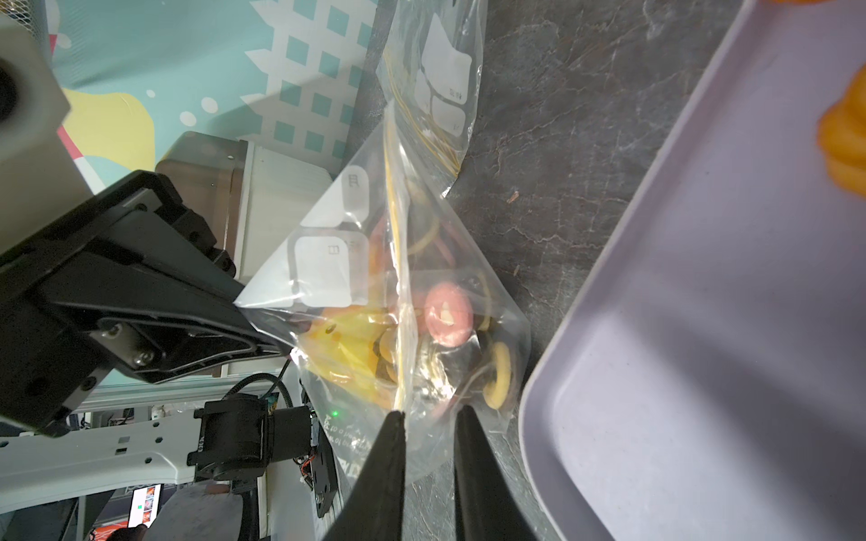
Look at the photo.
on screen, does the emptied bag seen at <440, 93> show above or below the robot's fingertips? above
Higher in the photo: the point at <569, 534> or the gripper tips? the gripper tips
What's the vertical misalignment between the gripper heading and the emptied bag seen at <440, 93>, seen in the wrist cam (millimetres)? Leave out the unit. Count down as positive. -91
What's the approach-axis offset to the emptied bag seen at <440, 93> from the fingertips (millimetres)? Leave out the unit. 159
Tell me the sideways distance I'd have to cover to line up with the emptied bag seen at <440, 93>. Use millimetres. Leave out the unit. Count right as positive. +8
